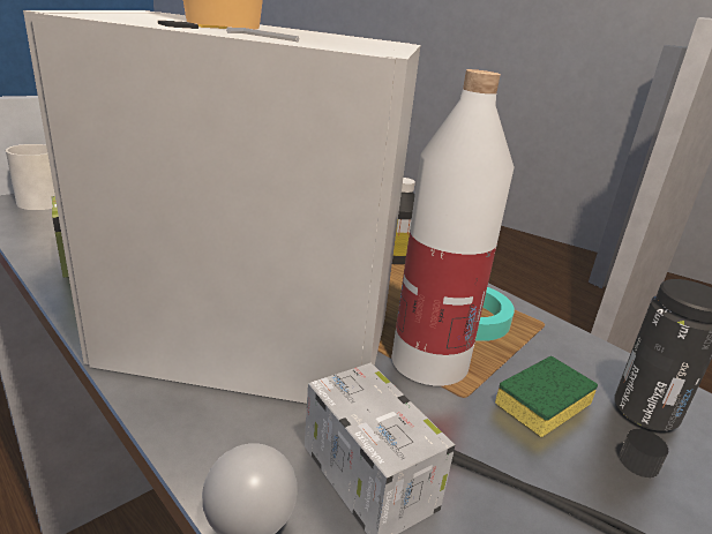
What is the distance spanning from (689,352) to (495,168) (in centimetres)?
24.9

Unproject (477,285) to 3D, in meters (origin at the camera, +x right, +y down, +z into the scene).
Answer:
(0.119, 0.018, 0.518)

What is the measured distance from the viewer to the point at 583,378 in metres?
0.554

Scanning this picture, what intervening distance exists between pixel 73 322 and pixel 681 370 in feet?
2.095

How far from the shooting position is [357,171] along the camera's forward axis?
0.416 meters

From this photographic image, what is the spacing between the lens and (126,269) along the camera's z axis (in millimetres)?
490

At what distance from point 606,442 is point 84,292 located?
516 millimetres

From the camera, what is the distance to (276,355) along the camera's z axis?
505 mm

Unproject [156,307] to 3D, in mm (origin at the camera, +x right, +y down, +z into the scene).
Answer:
(-183, 37, 503)

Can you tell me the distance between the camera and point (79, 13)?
444 millimetres

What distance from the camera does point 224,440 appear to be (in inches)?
18.76

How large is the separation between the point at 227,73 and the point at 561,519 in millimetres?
436

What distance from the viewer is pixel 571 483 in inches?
18.11

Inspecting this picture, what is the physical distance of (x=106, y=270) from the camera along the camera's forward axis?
0.494 m

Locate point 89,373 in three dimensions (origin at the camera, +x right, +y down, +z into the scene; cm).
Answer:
(-26.3, 10.5, 54.3)

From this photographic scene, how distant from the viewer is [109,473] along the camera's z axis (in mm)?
1307

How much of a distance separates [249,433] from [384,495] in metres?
0.164

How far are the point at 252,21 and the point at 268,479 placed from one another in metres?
0.386
